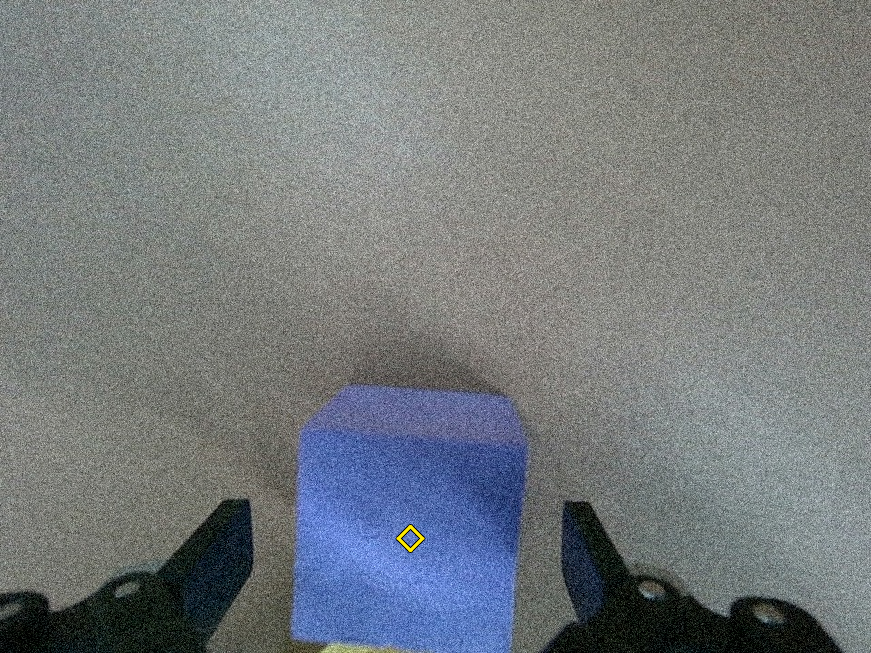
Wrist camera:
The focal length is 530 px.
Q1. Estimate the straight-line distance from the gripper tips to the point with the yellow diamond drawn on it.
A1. approx. 27 mm

